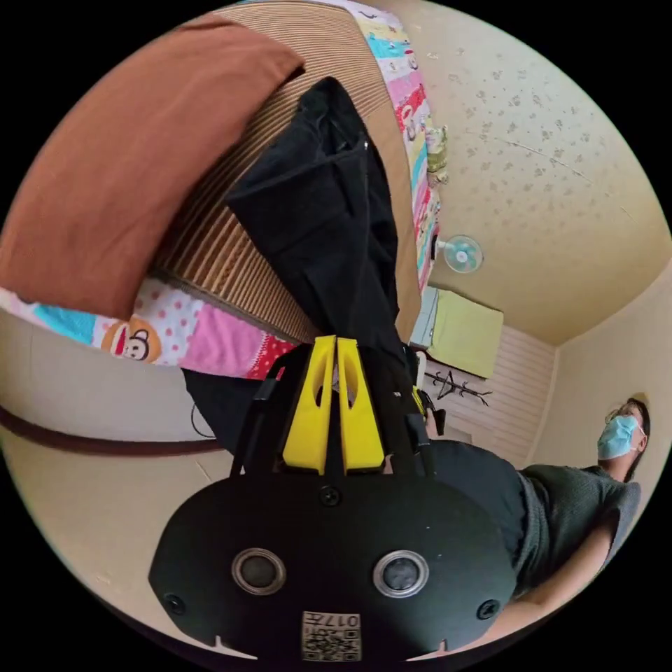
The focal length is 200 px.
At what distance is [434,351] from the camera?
85.59 inches

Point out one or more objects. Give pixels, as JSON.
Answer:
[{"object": "ribbed brown mat", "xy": [210, 244]}, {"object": "brown pillow", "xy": [118, 161]}, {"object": "yellow-green cloth", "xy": [465, 328]}, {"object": "small fan", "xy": [461, 253]}, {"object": "patchwork bedsheet", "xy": [210, 342]}, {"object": "black pants", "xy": [330, 230]}]
